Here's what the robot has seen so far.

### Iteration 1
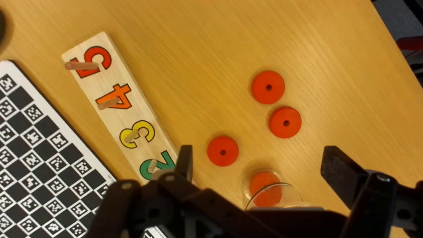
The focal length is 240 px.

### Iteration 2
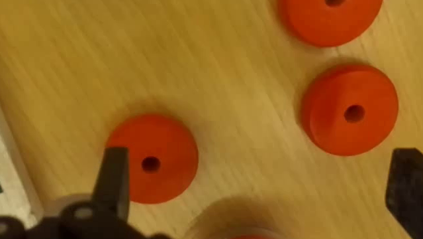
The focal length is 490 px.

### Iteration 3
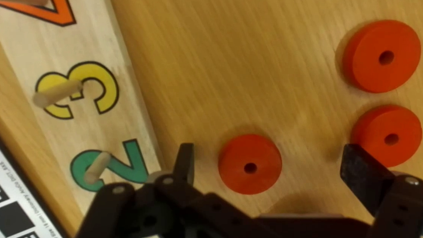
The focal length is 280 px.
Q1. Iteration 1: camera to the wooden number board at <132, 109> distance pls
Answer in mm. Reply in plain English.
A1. The depth of the wooden number board at <132, 109> is 267 mm.

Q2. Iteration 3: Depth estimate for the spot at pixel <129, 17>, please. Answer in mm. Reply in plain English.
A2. The spot at pixel <129, 17> has a depth from the camera of 137 mm.


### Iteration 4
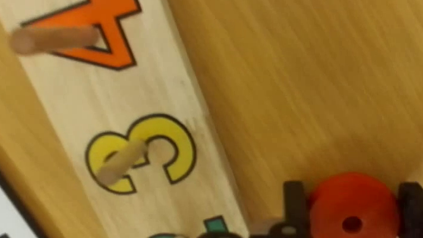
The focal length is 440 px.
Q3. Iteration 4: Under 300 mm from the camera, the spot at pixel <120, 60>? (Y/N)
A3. Y.

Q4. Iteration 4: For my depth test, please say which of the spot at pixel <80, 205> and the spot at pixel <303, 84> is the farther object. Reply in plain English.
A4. Looking at the spot at pixel <80, 205> and the spot at pixel <303, 84>, the one further back is the spot at pixel <80, 205>.

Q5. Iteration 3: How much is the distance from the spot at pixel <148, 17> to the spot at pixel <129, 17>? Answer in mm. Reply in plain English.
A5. Measured in 3D, the distance from the spot at pixel <148, 17> to the spot at pixel <129, 17> is 9 mm.

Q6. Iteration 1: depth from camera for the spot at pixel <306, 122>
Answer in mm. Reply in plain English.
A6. The picture puts the spot at pixel <306, 122> at a depth of 285 mm.

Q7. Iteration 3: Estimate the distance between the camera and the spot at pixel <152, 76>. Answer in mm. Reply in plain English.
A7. The scene depth at the spot at pixel <152, 76> is 147 mm.

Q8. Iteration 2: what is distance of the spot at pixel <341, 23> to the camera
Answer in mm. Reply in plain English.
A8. The camera is separated from the spot at pixel <341, 23> by 173 mm.

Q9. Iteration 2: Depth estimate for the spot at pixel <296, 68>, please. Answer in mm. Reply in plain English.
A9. The spot at pixel <296, 68> sits 187 mm from the camera.

